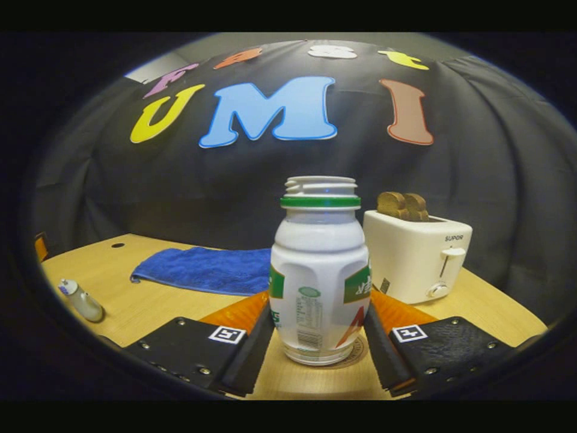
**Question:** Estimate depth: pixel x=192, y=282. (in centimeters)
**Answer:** ~24.6 centimeters

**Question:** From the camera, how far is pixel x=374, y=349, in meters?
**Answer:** ~0.063 meters

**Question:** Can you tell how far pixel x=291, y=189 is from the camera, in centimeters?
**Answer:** ~9.3 centimeters

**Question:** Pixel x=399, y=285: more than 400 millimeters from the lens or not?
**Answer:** nope

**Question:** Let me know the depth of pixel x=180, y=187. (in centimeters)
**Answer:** ~43.0 centimeters

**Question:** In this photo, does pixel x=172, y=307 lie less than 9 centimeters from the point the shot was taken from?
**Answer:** nope

